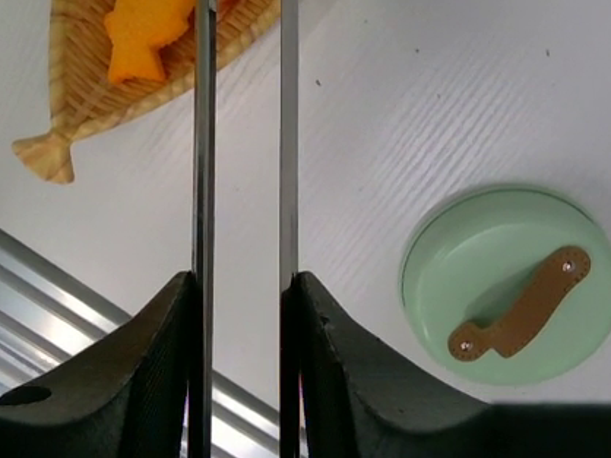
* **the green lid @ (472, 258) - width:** 103 mm
